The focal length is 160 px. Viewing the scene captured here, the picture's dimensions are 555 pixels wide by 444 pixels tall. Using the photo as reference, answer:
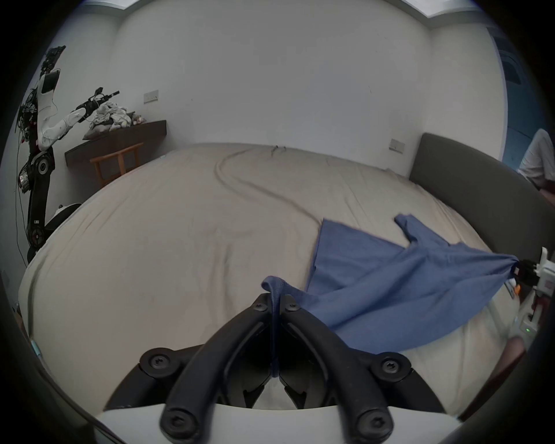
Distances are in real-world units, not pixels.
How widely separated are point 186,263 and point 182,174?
0.457 m

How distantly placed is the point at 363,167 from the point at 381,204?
664 millimetres

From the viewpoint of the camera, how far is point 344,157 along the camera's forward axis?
1.205 m

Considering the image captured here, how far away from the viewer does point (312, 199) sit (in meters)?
0.487

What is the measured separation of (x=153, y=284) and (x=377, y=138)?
1.567 meters

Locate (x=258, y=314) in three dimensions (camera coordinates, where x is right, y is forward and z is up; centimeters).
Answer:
(-1.0, 7.8, -4.9)

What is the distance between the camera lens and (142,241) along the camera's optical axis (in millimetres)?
259

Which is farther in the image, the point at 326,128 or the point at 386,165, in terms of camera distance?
the point at 386,165

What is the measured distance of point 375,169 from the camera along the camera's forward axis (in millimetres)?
1125

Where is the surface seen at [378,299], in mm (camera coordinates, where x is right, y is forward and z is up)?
(157, 209, -119)

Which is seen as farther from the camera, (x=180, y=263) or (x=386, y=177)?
(x=386, y=177)

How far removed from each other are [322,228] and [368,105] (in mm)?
1247

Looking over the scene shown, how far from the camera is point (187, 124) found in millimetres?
1042

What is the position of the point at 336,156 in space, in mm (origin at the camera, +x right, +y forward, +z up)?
(472, 1203, 533)

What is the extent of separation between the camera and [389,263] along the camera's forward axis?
0.915 feet

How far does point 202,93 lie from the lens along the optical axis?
0.906 metres

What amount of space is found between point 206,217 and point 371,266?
36.1 centimetres

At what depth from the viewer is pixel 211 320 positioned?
0.175m

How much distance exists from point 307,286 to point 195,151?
1.004 m

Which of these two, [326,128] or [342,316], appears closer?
[342,316]

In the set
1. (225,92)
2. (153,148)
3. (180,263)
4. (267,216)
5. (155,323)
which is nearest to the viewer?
(155,323)

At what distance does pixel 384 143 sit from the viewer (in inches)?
43.39

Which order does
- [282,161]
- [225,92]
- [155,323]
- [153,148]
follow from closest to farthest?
[155,323] < [282,161] < [225,92] < [153,148]
